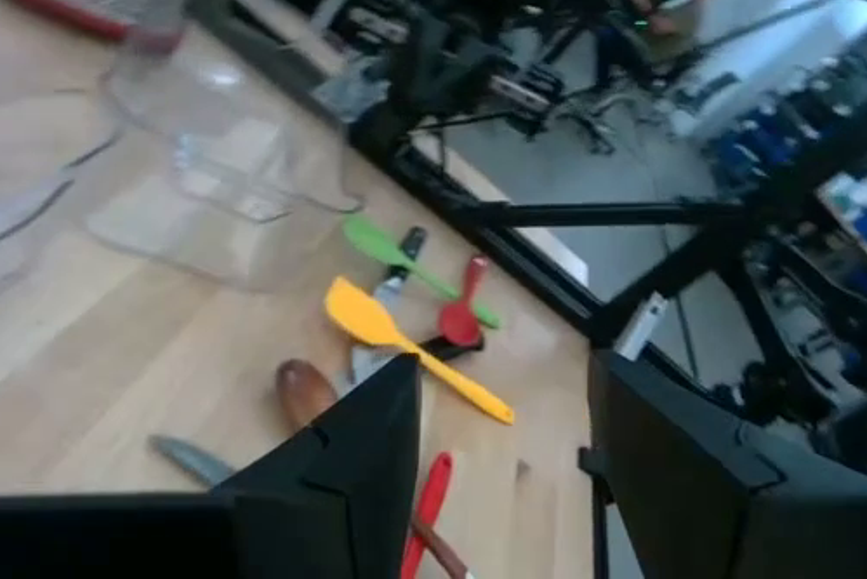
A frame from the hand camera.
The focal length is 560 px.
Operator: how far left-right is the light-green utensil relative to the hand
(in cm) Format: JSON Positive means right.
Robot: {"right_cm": -8.1}
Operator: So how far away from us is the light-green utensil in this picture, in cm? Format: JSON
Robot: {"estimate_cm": 50.9}
